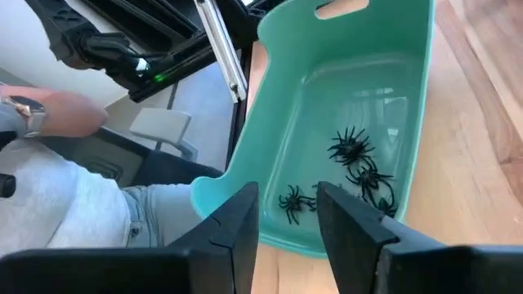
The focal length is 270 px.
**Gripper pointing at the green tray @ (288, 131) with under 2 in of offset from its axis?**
yes

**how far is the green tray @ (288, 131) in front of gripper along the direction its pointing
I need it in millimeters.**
approx. 160 mm

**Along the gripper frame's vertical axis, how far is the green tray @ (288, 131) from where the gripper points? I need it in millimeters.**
24 mm down

